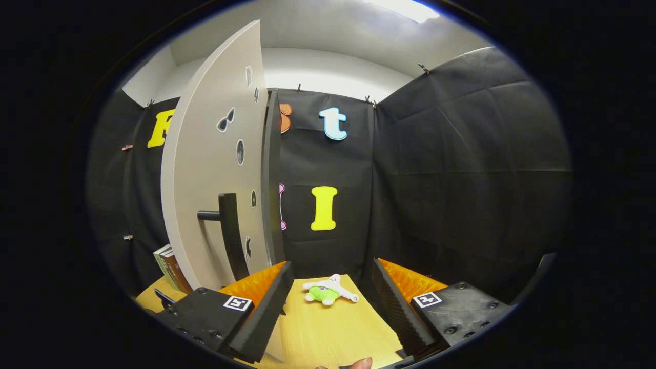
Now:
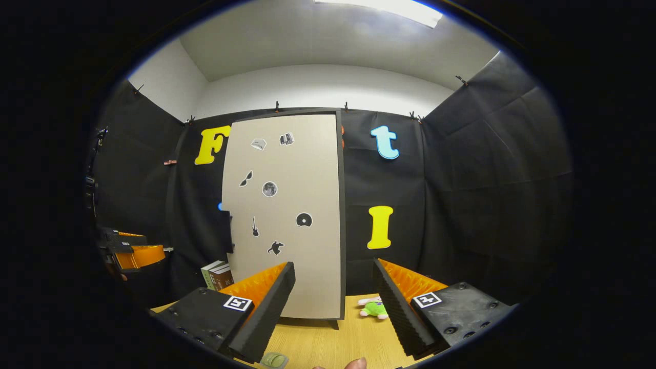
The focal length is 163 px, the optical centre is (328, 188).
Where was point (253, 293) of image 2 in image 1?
on the gripper
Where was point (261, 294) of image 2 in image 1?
on the gripper
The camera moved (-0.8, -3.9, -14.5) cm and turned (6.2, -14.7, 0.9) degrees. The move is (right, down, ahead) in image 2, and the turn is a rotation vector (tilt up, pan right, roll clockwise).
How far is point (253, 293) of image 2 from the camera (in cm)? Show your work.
Same point in image 1: it moves with the camera, so can't triangulate
Depth ≈ 8.2 cm
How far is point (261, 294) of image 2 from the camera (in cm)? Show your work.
Same point in image 1: it moves with the camera, so can't triangulate
Depth ≈ 8.2 cm
